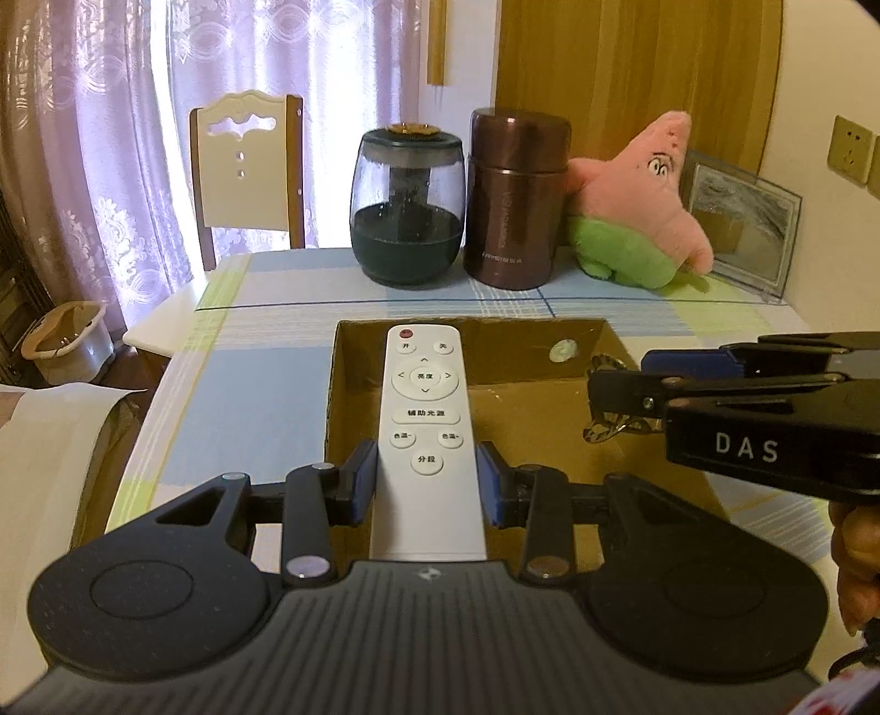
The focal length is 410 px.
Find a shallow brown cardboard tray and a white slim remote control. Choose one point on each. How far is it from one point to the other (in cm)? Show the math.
Shallow brown cardboard tray: pixel (529, 406), depth ≈ 31.5 cm
White slim remote control: pixel (426, 505), depth ≈ 13.2 cm
Difference in the image plane ≈ 8.1 cm
Depth difference = 31.5 - 13.2 = 18.3 cm
Distance = sqrt(difference in the image plane^2 + depth difference^2) = sqrt(8.1^2 + 18.3^2) = 20.0 cm
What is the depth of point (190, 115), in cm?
88.0
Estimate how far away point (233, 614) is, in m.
0.045
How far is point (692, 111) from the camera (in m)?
0.427
